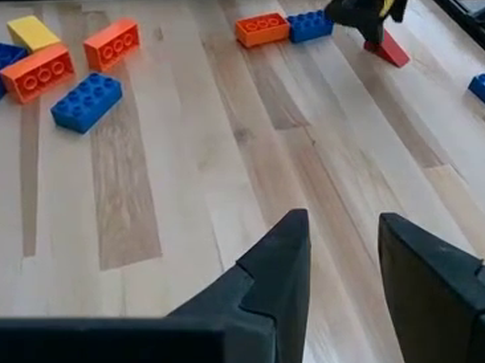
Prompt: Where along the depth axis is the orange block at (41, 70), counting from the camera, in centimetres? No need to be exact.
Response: I'd estimate 43 cm.

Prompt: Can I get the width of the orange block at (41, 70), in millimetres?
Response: Looks like 36 mm.

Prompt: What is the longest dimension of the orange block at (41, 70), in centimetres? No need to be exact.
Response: I'd say 7 cm.

